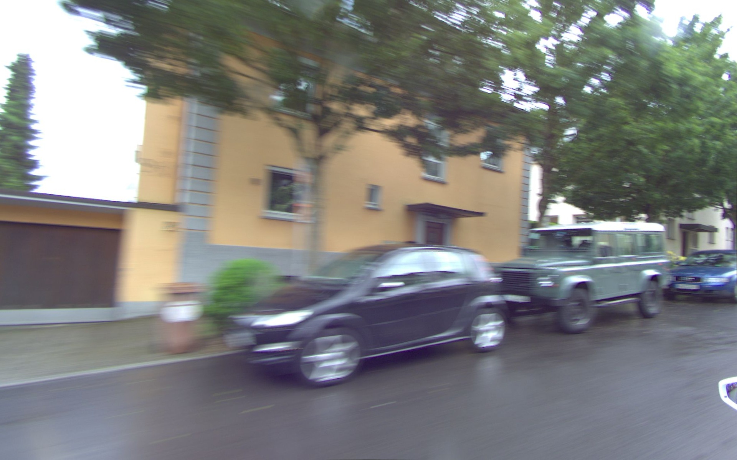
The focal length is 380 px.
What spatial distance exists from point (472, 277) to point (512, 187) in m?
11.4

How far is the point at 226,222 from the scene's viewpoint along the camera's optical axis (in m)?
9.38

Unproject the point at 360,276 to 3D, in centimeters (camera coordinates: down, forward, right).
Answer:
(66, 600, -18)

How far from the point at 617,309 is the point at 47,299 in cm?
1276

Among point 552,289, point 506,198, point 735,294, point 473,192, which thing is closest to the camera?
point 552,289

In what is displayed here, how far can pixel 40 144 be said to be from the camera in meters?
17.6

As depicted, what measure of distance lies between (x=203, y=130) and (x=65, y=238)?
12.7 feet

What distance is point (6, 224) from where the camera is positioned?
802cm

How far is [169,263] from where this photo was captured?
28.5 ft

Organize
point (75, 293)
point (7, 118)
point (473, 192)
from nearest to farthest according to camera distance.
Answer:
point (75, 293)
point (473, 192)
point (7, 118)

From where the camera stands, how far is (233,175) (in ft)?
31.1

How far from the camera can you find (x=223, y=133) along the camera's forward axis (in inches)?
366

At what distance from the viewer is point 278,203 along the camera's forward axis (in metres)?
12.6

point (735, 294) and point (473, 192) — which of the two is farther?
point (473, 192)

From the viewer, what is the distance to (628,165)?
451 inches

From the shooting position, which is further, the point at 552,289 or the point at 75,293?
the point at 75,293

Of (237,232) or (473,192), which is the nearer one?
(237,232)

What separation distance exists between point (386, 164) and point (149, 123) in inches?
257

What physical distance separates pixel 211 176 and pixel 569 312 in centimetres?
822

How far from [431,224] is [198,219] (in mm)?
7314

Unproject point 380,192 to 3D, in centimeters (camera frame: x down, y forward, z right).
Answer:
(-121, 1188, 30)

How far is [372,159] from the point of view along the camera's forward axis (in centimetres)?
1167

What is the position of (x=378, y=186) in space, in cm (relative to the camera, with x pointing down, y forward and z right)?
(-140, 1184, 22)
